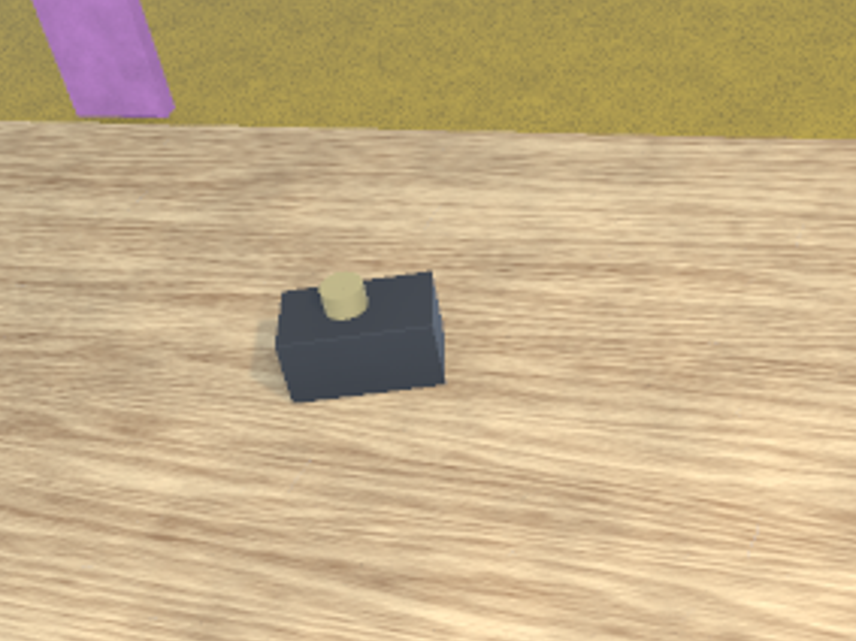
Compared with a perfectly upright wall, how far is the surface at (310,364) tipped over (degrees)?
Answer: 0
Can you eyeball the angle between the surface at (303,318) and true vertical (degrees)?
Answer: 89
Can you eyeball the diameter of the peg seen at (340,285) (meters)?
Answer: 0.021
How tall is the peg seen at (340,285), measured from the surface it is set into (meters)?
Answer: 0.013
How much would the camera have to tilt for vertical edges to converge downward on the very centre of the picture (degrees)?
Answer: 51
